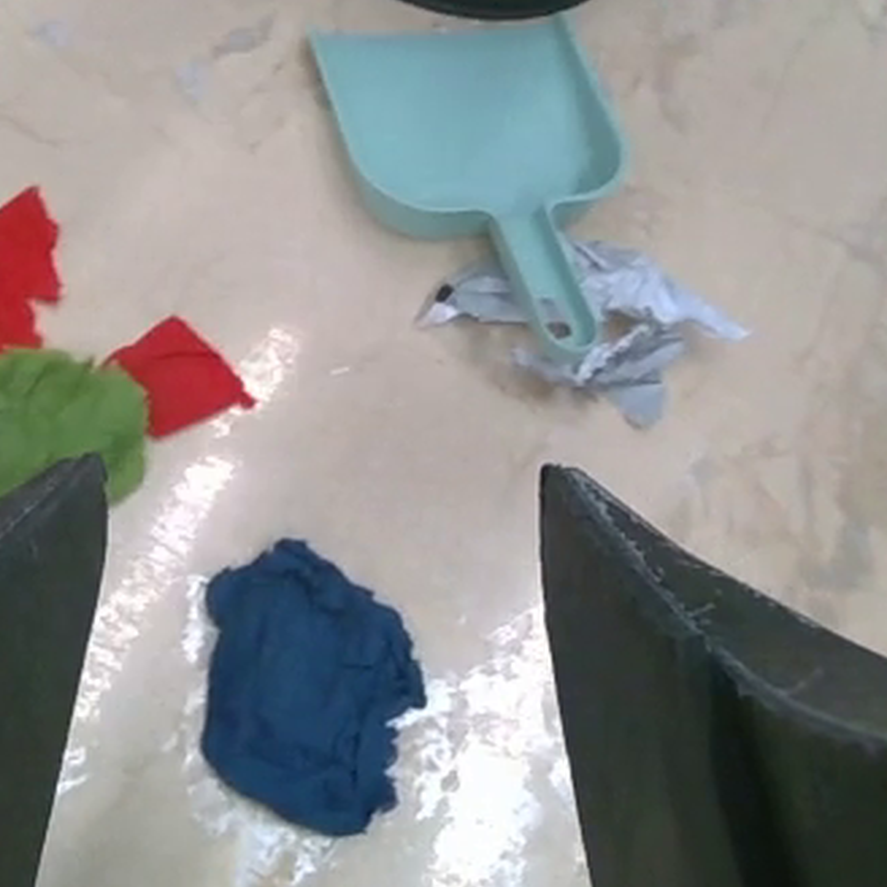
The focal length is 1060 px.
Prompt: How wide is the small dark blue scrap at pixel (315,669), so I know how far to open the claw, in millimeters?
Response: 80 mm

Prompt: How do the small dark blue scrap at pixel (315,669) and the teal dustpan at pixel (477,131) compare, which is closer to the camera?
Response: It's the small dark blue scrap.

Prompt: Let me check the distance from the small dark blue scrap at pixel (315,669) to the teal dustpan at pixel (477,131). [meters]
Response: Estimated: 0.272 m.

